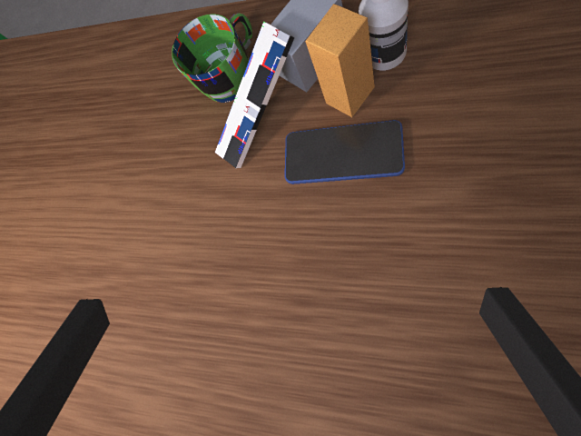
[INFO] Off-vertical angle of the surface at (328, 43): 90 deg
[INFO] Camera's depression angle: 69 deg
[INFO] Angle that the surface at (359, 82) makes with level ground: 90 deg
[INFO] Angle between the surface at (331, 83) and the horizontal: 90 deg
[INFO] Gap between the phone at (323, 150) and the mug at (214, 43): 100 millimeters
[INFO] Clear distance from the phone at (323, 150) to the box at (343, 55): 13 millimeters
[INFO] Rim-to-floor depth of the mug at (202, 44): 70 millimeters
